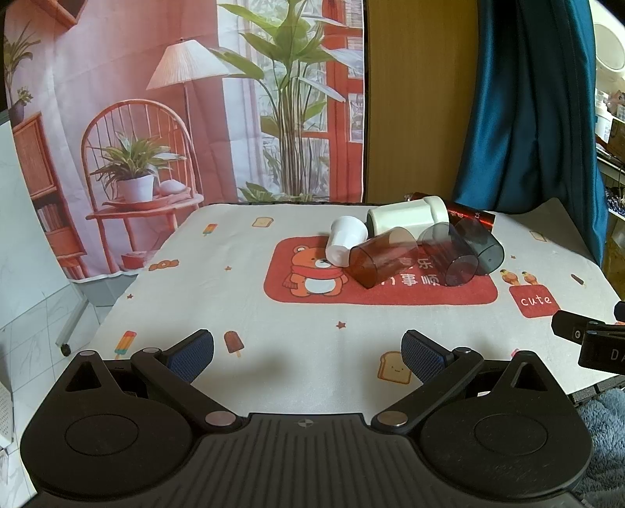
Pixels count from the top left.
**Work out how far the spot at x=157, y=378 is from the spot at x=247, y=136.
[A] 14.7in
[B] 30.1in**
B

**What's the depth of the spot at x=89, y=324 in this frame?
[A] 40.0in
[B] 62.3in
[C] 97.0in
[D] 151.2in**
A

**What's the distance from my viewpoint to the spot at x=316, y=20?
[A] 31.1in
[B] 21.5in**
B

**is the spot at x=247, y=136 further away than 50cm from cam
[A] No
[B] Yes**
B

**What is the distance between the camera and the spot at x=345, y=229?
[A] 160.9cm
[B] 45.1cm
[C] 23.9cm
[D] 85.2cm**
B

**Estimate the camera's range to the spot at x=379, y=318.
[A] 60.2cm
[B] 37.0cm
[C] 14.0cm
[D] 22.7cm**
B

